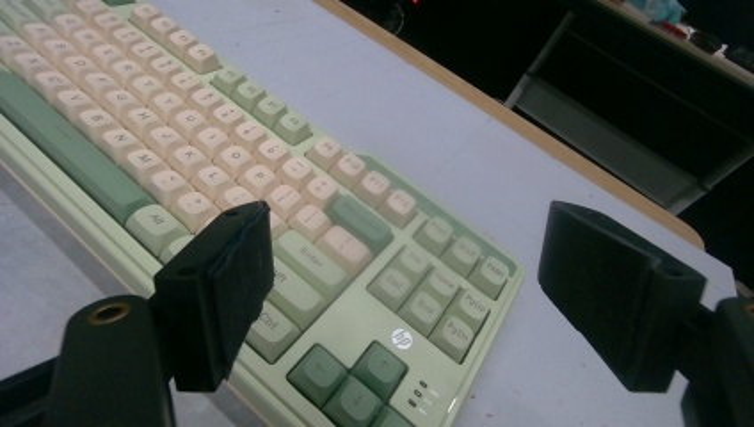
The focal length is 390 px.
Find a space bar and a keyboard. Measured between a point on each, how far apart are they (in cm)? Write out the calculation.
Space bar: at (105, 182), depth ≈ 18.0 cm
Keyboard: at (150, 139), depth ≈ 20.6 cm
Difference across the image ≈ 2.6 cm
Depth difference = 20.6 − 18.0 = 2.6 cm
Total distance = √(difference across the image² + depth difference²) = √(2.6² + 2.6²) = 3.7 cm
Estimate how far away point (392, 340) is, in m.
0.18
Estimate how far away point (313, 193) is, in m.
0.21
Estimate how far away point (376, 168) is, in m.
0.25
